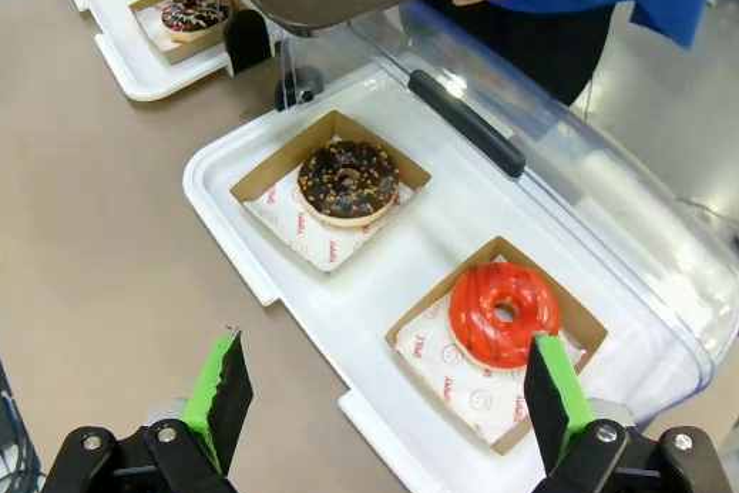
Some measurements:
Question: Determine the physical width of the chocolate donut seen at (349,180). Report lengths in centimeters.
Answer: Approximately 9.1 centimeters.

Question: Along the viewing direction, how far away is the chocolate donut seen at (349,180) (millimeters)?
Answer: Somewhere near 477 millimeters.

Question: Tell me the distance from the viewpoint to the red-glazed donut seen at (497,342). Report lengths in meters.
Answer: Roughly 0.386 meters.

